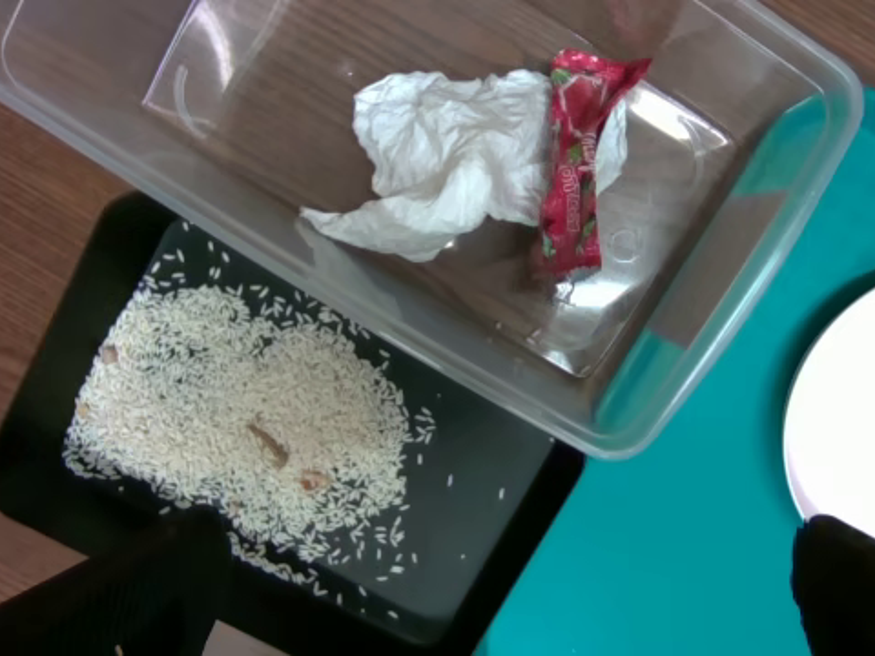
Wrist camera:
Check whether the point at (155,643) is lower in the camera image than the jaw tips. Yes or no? Yes.
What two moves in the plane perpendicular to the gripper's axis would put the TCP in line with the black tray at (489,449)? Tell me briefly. Go 0.015 meters to the left and 0.140 meters down.
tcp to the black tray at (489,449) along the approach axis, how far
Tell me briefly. Estimated 0.206 meters.
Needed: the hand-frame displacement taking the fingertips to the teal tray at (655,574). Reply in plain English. To get to the teal tray at (655,574): 0.084 meters to the right, 0.215 meters down and 0.182 meters forward.
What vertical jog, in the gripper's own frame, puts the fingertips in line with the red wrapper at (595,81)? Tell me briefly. Shift 0.054 meters up.
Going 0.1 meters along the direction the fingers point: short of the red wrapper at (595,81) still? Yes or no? yes
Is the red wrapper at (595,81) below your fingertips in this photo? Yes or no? No.
